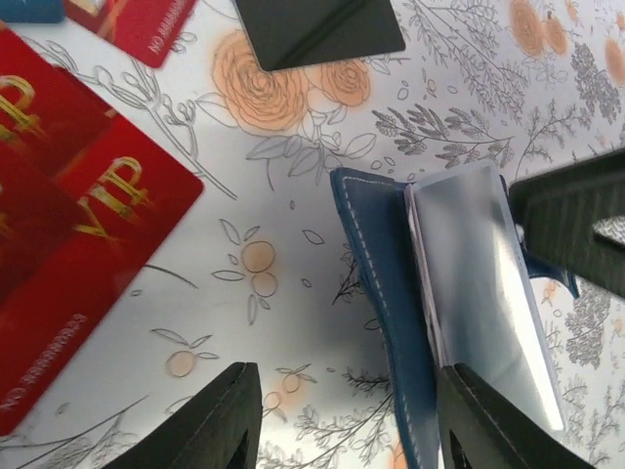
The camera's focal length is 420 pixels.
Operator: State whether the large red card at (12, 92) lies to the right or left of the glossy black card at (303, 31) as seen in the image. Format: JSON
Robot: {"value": "left"}
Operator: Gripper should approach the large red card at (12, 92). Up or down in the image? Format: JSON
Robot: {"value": "up"}
